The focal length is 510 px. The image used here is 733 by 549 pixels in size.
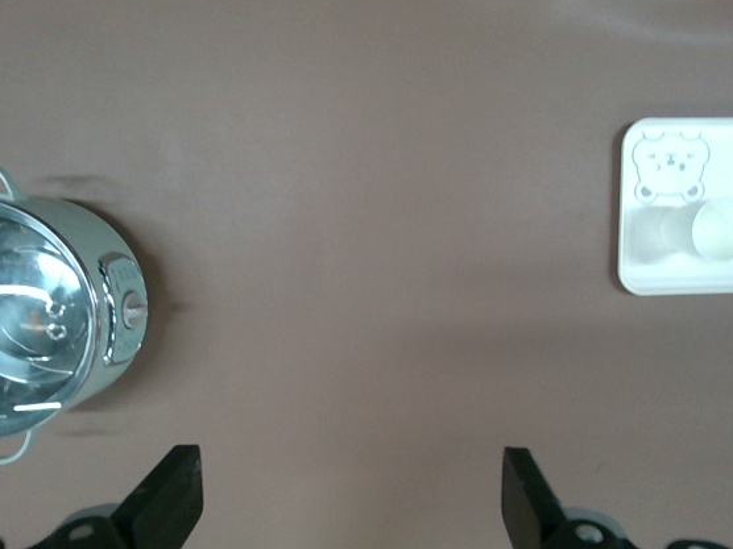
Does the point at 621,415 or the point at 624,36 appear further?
the point at 621,415

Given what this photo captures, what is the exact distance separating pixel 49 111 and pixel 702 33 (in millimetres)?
806

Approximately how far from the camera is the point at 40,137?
62.3 centimetres

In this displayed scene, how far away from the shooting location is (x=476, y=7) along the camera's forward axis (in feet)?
2.029

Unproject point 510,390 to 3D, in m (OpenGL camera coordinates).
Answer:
(0.190, -0.153, -0.662)

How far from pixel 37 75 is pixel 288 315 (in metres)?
0.409

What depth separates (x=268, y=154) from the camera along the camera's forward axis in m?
0.630

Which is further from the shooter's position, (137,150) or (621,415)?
(621,415)

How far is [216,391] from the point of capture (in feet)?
2.151

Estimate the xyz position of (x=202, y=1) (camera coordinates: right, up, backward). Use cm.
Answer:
(-19.4, 32.3, -61.2)

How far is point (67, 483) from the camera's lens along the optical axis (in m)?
0.663

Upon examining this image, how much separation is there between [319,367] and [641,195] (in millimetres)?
467

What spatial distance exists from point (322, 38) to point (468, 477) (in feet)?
1.932

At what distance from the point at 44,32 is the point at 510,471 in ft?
2.350

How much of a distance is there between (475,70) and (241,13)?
0.945 feet

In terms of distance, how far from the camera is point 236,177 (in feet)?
2.072

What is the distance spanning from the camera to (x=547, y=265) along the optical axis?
0.649 metres

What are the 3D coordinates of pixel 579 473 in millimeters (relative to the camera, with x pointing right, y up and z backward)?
(288, -270, -674)

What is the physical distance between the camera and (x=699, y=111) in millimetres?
635

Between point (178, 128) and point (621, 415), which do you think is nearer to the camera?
point (178, 128)

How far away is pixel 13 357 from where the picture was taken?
0.590 m
